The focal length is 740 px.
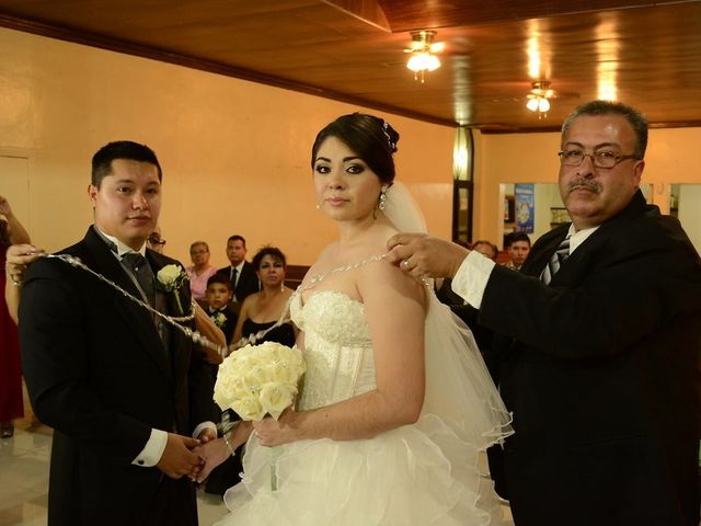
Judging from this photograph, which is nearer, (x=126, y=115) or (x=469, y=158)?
(x=126, y=115)

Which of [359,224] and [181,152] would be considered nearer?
[359,224]

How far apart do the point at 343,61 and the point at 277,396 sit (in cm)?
758

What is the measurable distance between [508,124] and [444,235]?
2.62m

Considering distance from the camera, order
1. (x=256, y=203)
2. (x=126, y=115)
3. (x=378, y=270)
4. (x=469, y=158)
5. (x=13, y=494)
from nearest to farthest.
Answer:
(x=378, y=270)
(x=13, y=494)
(x=126, y=115)
(x=256, y=203)
(x=469, y=158)

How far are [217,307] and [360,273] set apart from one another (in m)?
4.61

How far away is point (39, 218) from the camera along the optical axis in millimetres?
7141

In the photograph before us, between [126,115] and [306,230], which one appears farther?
[306,230]

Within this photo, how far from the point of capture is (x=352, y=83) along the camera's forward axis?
10.4 meters

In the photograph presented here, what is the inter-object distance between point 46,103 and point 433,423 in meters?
6.32

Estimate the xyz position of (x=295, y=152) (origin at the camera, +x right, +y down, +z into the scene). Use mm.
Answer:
(-786, -1564, 10508)

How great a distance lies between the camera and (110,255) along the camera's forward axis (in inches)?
89.1

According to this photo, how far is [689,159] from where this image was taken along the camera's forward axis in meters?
14.5

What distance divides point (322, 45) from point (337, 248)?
6.20m

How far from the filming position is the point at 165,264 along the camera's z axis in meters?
2.57

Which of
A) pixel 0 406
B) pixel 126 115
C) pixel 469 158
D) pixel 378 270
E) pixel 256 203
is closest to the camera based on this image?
pixel 378 270

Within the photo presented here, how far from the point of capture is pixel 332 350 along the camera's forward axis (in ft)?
6.84

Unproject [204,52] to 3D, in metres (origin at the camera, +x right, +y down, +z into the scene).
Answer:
(-1.67, -2.41, 8.44)

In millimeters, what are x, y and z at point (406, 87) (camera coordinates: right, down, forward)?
(823, -2565, 10789)

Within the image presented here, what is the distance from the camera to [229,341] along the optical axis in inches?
241

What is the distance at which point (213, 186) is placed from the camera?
919 centimetres

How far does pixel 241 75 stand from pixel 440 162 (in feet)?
20.2

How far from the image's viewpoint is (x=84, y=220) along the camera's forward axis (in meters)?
7.52
